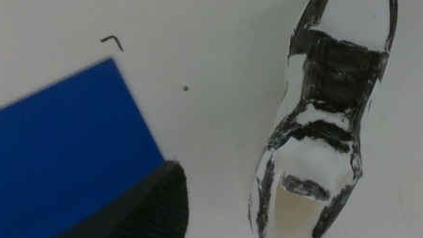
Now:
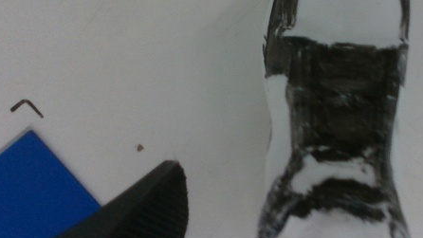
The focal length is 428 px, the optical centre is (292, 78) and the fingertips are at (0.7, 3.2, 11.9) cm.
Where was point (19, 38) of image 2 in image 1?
out of view
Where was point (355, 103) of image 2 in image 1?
[346, 80]
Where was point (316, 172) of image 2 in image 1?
[313, 114]
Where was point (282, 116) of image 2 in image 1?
[297, 78]
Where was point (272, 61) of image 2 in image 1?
[297, 45]
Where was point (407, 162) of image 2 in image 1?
[371, 142]
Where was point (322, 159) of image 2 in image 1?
[318, 108]
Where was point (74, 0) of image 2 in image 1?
out of view
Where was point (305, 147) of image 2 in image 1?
[309, 99]
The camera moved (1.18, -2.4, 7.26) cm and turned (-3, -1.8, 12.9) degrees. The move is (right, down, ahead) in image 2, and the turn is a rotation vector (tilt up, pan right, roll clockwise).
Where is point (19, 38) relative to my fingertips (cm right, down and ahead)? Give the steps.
Match in image 1: out of view, so can't triangulate
Depth by eye ≈ 17.7 cm
Right of the camera = (x − centre x) × depth ÷ focal length = (19 − 292) × 17.7 ÷ 428 = -11.3 cm
Down from the camera = (y − centre y) × depth ÷ focal length = (38 − 78) × 17.7 ÷ 428 = -1.7 cm
Offset = (right, down, depth) − fingertips = (-11.3, -1.7, 17.7) − (0.7, 3.2, 11.9) = (-12.0, -4.9, 5.8) cm
Is that point where the fingertips would close? no
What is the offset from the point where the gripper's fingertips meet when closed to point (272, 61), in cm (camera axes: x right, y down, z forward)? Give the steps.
Match in image 1: (297, 45)
Lens distortion: small
Without the rotation = (297, 45) rotated by (3, 1.8, -12.9) degrees = (300, 21)
Parallax in y = 21 − 61 = -40 px
Pixels from centre = 21 − 78 = -57 px
Depth = (focal length × move down − pixels from centre × move ahead) ÷ parallax = (428 × (-2.4) − (-57) × 7.26) ÷ (-40) = (-1027.2 − (-413.82)) ÷ (-40) = -613.38 ÷ (-40) = 15.3 cm
Right of the camera = (x − centre x) × depth ÷ focal length = (272 − 292) × 15.3 ÷ 428 = -0.7 cm
Down from the camera = (y − centre y) × depth ÷ focal length = (61 − 78) × 15.3 ÷ 428 = -0.6 cm
Offset = (right, down, depth) − fingertips = (-0.7, -0.6, 15.3) − (0.7, 3.2, 11.9) = (-1.4, -3.8, 3.4) cm
Is that point where the fingertips would close? no
